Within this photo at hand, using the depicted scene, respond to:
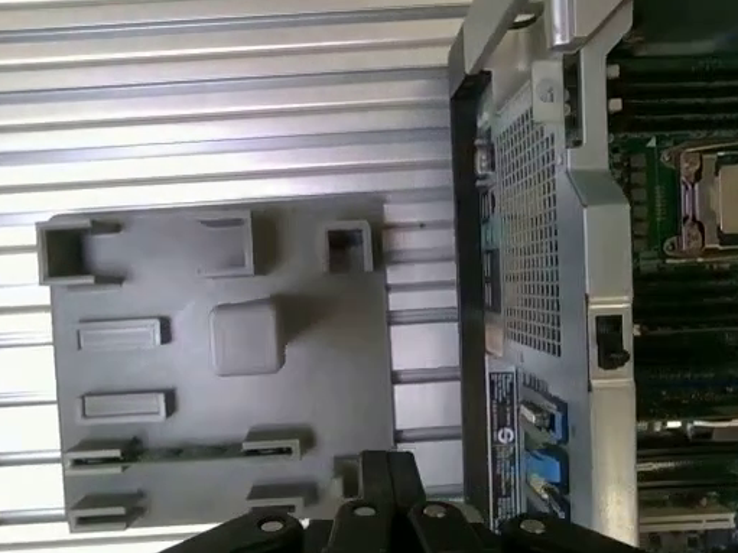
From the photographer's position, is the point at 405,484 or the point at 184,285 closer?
the point at 405,484

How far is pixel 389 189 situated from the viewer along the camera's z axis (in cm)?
37.8

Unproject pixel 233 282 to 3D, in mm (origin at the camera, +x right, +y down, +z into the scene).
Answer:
(-87, 4, 363)

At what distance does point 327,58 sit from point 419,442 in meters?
0.262

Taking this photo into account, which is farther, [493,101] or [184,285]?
[184,285]

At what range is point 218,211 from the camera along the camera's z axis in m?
0.328

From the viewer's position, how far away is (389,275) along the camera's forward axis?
37.7 cm

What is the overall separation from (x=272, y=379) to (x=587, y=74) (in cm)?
24.8

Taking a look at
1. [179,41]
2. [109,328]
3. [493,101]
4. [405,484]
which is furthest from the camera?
[179,41]

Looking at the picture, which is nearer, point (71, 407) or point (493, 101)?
point (493, 101)

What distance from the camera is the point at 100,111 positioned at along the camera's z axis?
1.218ft

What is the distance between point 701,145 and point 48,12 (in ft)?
1.416

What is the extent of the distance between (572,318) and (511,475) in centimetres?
17.8

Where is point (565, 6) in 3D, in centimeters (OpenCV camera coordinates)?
(7.3, -10.1, 21.7)

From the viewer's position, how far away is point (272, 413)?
1.192ft

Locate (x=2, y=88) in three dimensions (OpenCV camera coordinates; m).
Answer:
(-0.245, -0.125, 0.369)

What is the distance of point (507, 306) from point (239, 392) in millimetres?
177

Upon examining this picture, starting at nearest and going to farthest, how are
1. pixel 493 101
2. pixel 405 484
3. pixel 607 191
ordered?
1. pixel 405 484
2. pixel 607 191
3. pixel 493 101

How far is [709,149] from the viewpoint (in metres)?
0.363

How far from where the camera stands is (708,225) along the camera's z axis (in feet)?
1.180

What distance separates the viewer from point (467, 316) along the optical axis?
36.1cm

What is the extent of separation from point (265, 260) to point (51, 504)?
0.219 metres

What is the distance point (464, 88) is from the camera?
1.127 feet
